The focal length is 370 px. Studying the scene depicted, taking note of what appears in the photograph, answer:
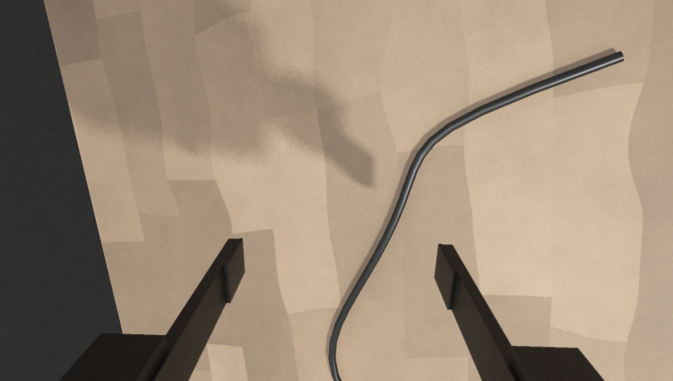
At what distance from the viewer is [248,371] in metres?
0.226

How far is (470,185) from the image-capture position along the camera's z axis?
0.165 m

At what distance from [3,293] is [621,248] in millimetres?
1730

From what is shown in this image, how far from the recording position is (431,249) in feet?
0.578

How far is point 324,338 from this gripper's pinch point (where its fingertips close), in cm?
9.5

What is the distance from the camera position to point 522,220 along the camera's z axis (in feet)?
0.530

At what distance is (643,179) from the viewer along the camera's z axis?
145mm

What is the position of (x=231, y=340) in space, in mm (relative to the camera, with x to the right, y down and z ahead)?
(-63, 90, 225)

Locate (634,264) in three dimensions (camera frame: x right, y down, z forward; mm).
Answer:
(122, 30, 153)

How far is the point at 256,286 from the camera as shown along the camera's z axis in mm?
210

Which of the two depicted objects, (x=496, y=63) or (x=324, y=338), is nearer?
(x=496, y=63)

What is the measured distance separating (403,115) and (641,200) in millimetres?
100

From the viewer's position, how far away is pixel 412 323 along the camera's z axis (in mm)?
188

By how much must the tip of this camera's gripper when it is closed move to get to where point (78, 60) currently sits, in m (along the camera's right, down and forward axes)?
(-0.147, -0.097, 0.082)

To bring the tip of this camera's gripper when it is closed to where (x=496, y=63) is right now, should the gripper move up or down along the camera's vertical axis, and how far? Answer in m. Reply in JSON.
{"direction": "up", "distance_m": 0.075}

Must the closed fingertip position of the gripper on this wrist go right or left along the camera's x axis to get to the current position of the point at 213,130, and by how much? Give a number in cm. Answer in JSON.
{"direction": "left", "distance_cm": 6.5}

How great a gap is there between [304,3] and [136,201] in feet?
0.485

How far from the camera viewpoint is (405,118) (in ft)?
0.546

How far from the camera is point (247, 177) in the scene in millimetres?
196

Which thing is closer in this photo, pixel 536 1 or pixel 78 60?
pixel 536 1

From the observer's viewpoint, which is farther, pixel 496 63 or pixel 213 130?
pixel 213 130

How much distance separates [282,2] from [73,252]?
127.4 cm

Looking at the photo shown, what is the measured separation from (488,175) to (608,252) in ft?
0.187

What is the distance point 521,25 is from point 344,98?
77 mm

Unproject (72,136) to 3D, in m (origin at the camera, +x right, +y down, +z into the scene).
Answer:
(-0.734, -0.151, 1.039)
